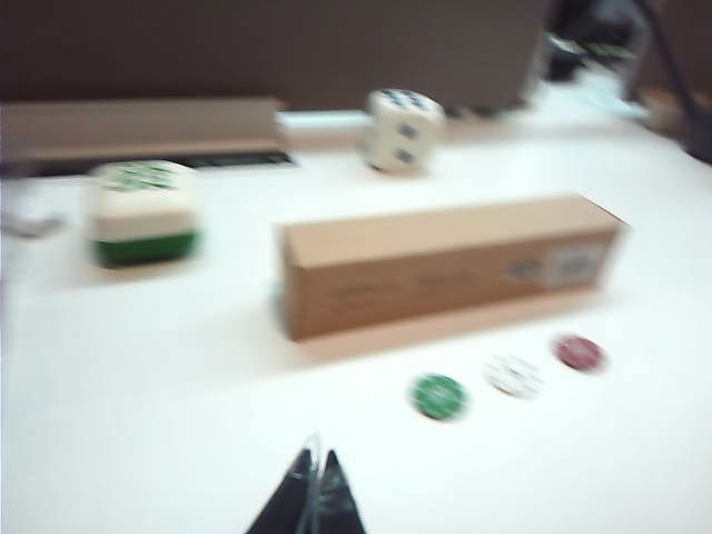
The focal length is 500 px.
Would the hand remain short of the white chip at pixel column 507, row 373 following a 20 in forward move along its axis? nope
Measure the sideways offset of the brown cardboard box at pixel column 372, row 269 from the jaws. 0.5 in to the right
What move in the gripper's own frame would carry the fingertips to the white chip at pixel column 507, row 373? 4.4 in to the right, 6.5 in down and 8.7 in forward
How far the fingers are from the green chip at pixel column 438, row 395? about 10.3 in
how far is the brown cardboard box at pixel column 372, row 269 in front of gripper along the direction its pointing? about 10.0 in
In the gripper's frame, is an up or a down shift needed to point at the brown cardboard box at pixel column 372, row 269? down
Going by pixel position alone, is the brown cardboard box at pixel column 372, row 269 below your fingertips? nope
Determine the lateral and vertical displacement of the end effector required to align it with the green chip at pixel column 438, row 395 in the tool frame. 2.3 in to the right and 6.4 in down
